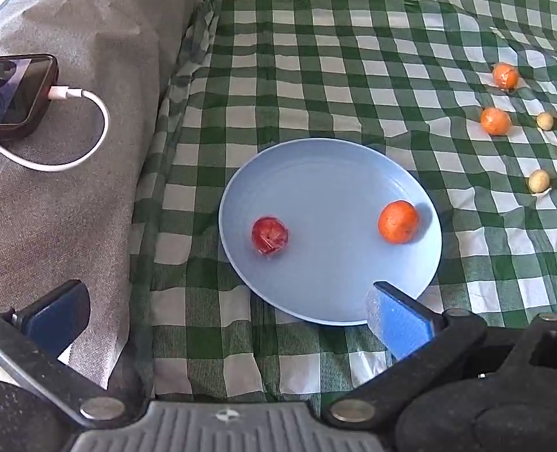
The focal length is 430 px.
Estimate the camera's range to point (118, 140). 29.4 cm or so.
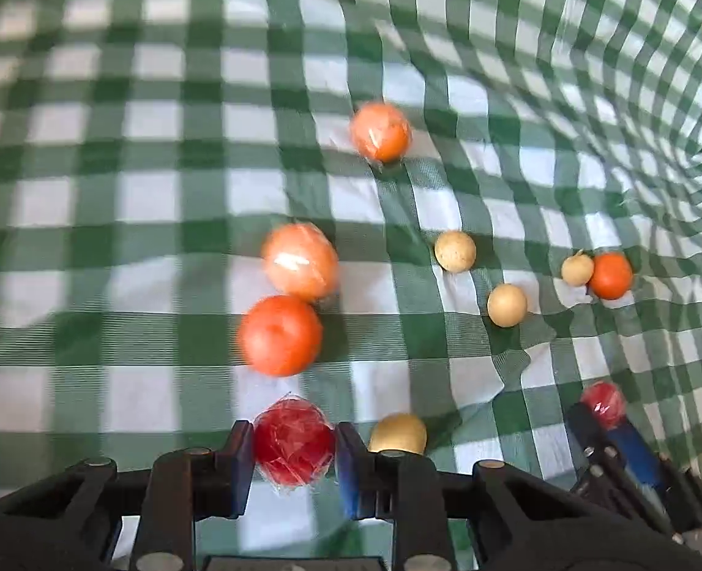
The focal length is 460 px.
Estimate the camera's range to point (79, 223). 20.8 cm or so.
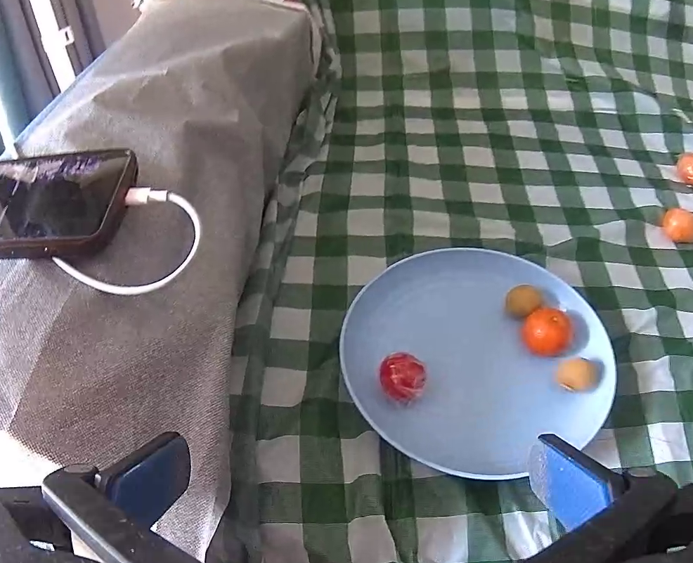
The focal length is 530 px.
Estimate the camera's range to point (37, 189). 25.8 cm or so.
